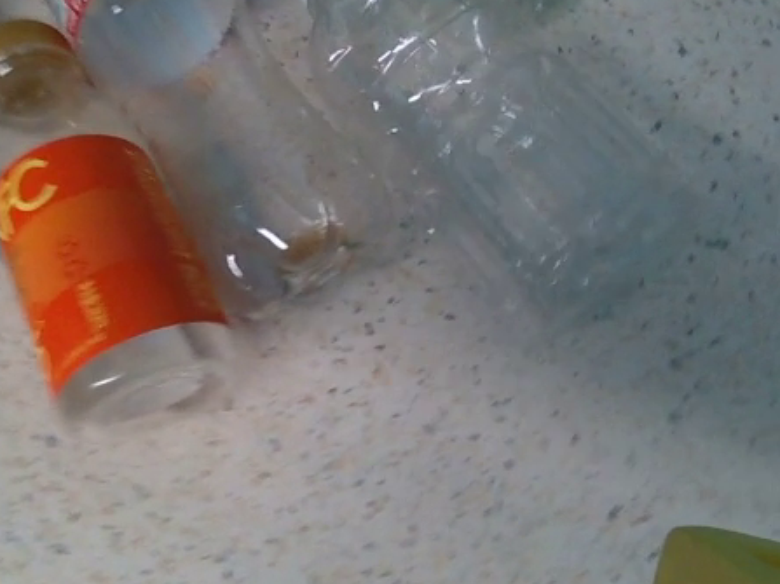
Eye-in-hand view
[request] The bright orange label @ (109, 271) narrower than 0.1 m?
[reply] Yes.
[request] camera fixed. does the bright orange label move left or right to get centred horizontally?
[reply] Right.
